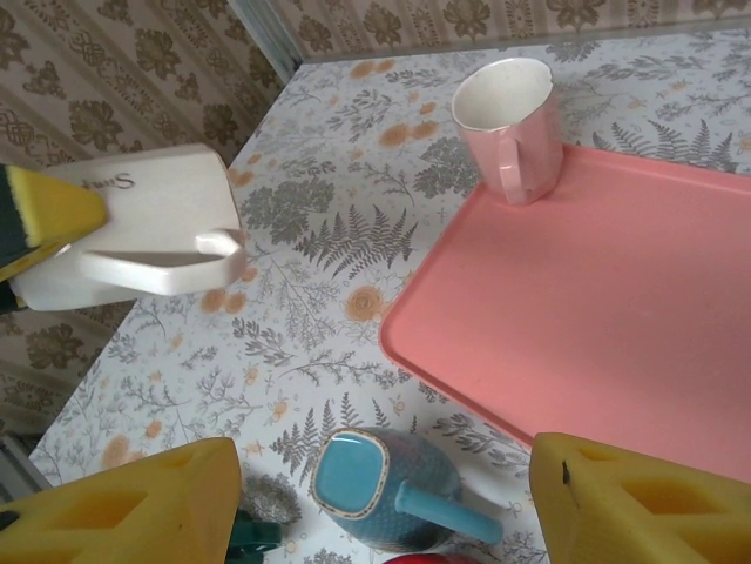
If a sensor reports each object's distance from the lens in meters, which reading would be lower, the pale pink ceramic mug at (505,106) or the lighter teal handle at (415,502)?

the lighter teal handle

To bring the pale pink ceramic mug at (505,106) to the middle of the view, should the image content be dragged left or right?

left

